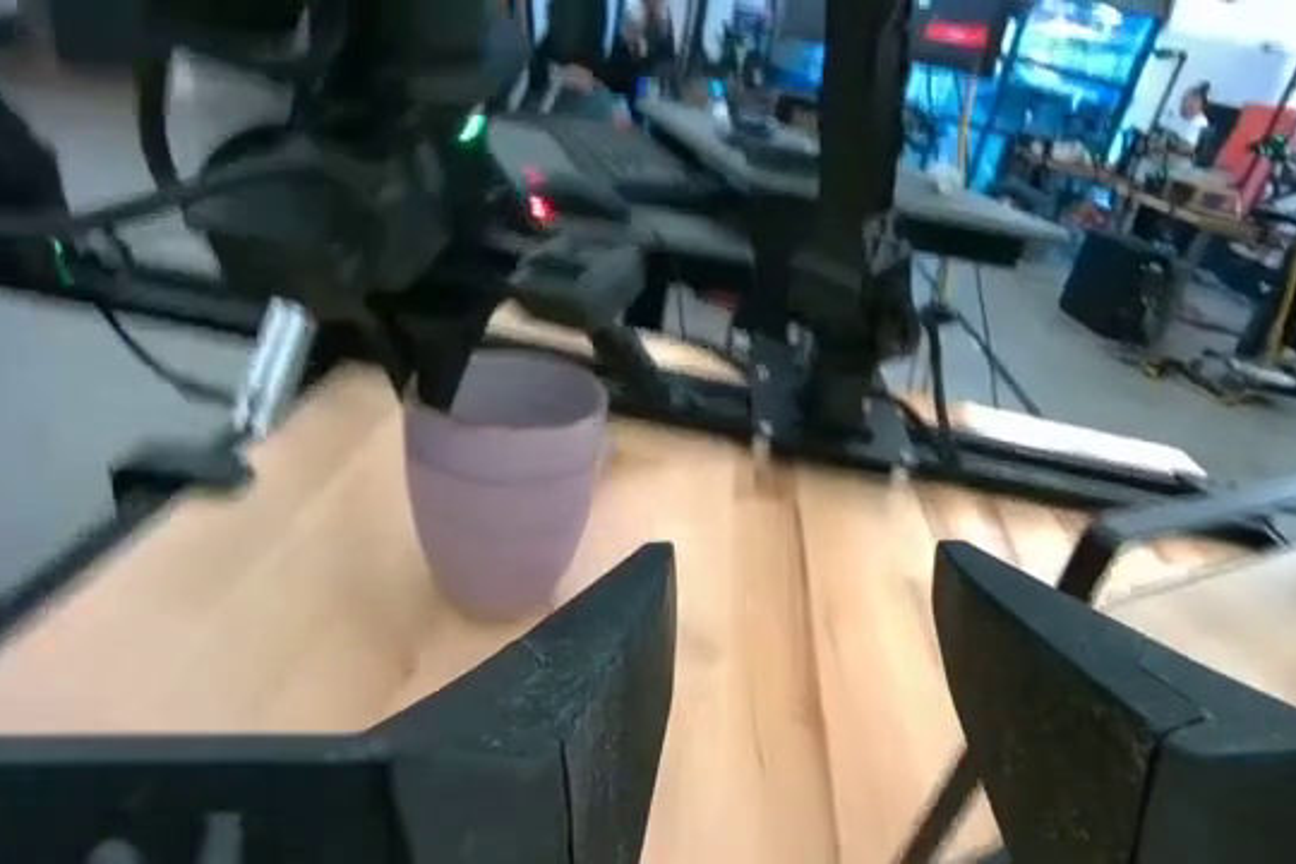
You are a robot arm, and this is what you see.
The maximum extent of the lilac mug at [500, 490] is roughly 13.1 centimeters.
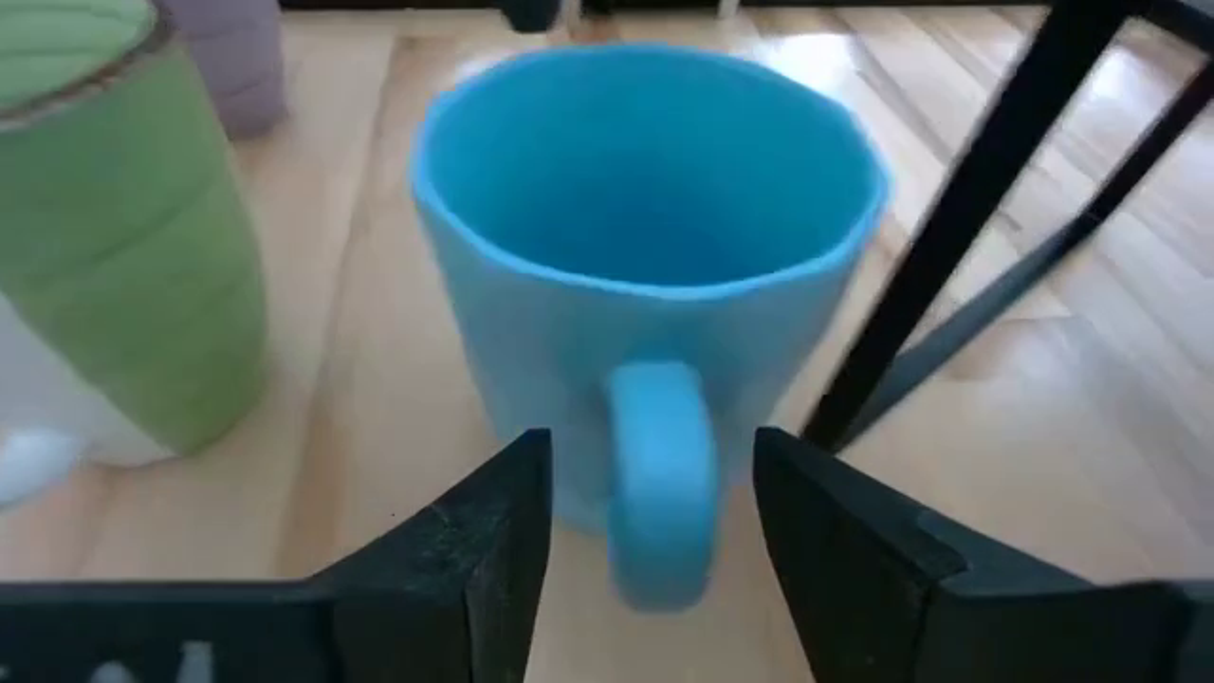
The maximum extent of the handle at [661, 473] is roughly 3.6 centimeters.
